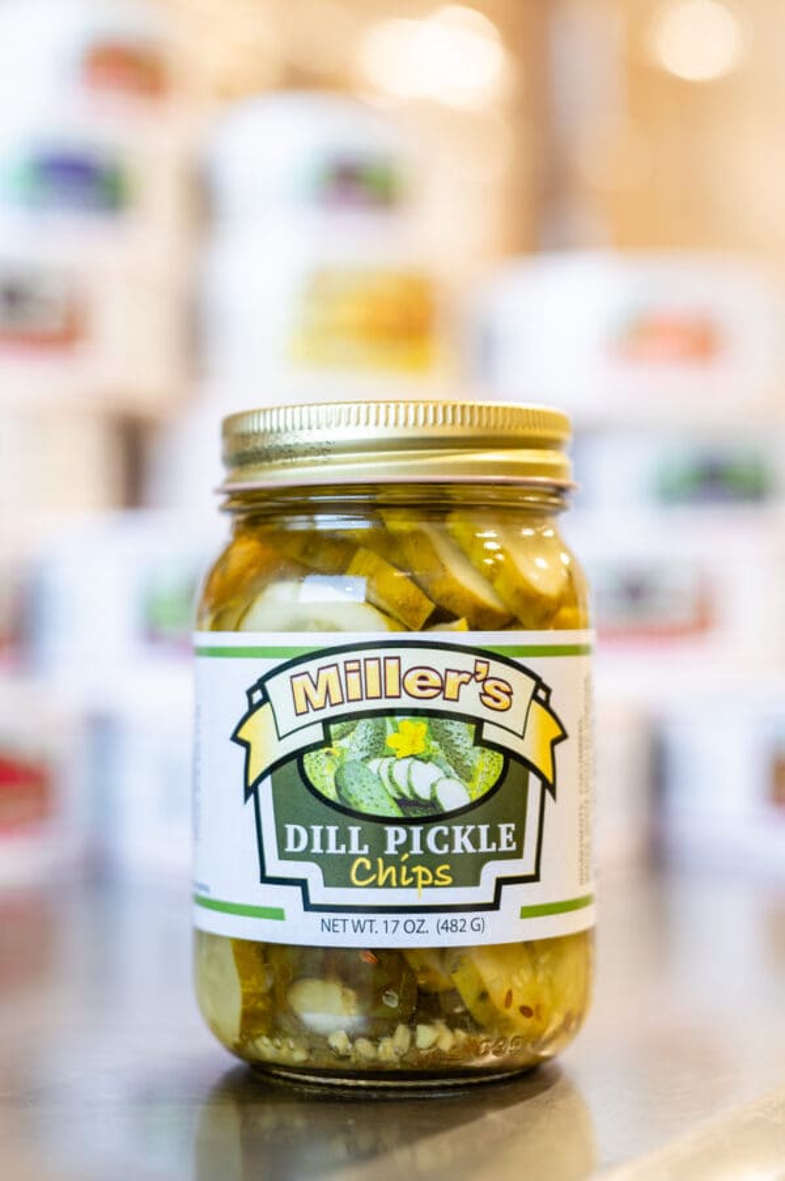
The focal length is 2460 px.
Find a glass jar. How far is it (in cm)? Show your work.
Location: (393, 748)
Opposite edges: (393, 1083), (398, 402)
Span in pixels = sqrt((398 - 393)^2 + (1083 - 402)^2) = 681 px
True span ≈ 13.6 cm
Depth = focal length * true span / span in pixels = 2460 * 13.6 / 681 = 49.1 cm
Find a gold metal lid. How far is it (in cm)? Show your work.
Location: (394, 444)
Opposite edges: (224, 447), (567, 441)
Span in pixels = sqrt((567 - 224)^2 + (447 - 441)^2) = 343 px
True span ≈ 6.9 cm
Depth = focal length * true span / span in pixels = 2460 * 6.9 / 343 = 49.5 cm
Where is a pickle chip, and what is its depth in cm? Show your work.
Location: (313, 609)
Opposite edges: (249, 606), (399, 623)
Span in pixels = sqrt((399 - 249)^2 + (623 - 606)^2) = 151 px
True span ≈ 3.0 cm
Depth = focal length * true span / span in pixels = 2460 * 3.0 / 151 = 48.9 cm
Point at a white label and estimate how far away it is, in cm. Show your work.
Location: (394, 788)
Opposite edges: (198, 788), (590, 784)
Span in pixels = sqrt((590 - 198)^2 + (788 - 784)^2) = 392 px
True span ≈ 7.8 cm
Depth = focal length * true span / span in pixels = 2460 * 7.8 / 392 = 48.9 cm
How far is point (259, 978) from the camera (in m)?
0.493
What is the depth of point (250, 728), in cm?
49.7
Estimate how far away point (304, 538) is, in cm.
50.2
